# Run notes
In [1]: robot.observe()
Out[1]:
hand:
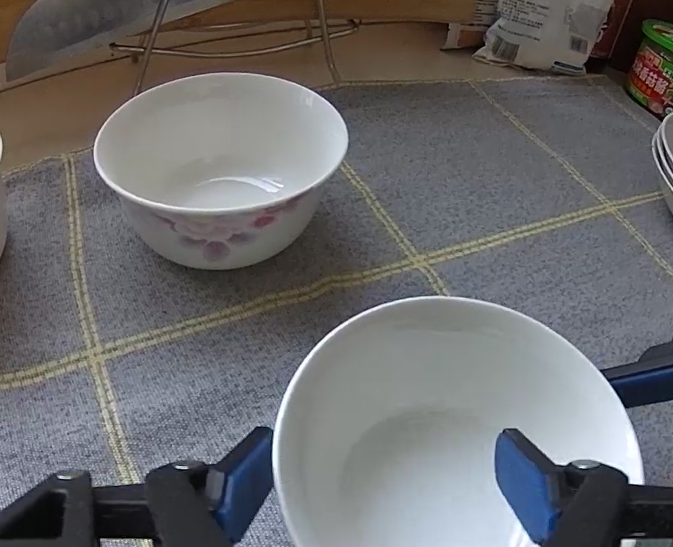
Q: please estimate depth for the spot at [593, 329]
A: approximately 24.1 centimetres
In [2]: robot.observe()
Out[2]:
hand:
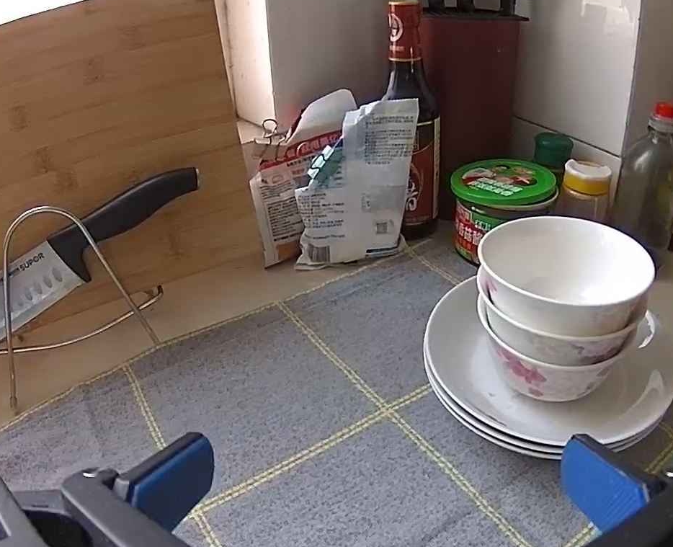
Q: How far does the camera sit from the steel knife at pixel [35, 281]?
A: approximately 37.7 centimetres
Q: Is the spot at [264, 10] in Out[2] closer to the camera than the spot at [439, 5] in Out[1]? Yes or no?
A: no
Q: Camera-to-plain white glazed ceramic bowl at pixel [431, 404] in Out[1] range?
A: approximately 17.5 centimetres
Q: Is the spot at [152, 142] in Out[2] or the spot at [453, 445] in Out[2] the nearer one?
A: the spot at [453, 445] in Out[2]
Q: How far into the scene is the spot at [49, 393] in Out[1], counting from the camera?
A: approximately 19.1 centimetres
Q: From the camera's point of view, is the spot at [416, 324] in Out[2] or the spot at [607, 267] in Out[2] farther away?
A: the spot at [416, 324] in Out[2]
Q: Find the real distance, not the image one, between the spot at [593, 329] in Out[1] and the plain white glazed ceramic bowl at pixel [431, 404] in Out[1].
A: approximately 11.6 centimetres
